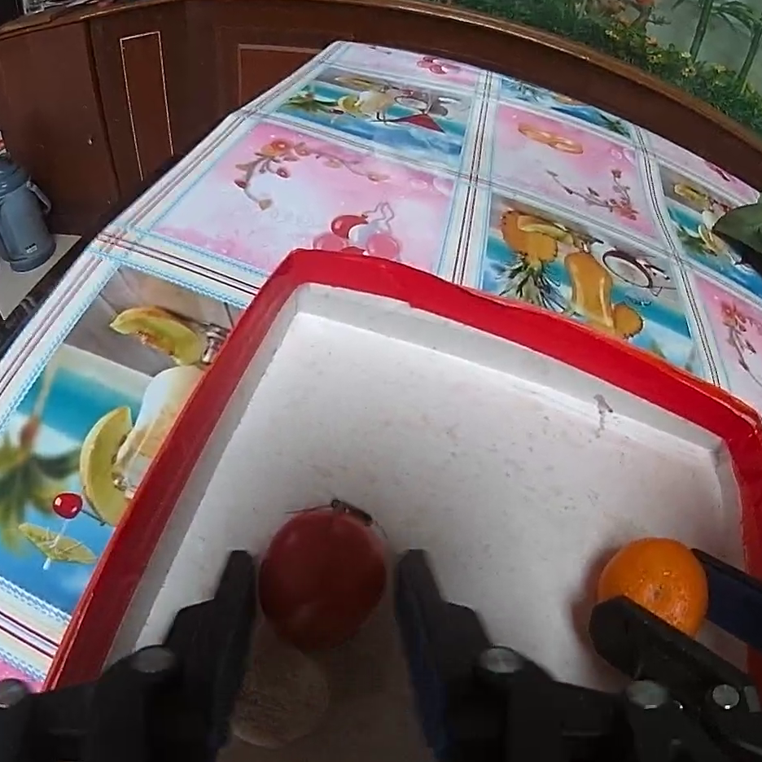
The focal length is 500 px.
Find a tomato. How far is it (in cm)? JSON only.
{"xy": [324, 563], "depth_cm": 10.0}
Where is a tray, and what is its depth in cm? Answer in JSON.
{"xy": [505, 438], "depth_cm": 16.1}
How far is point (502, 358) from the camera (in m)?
0.171
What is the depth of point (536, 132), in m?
0.303
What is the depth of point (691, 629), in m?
0.101
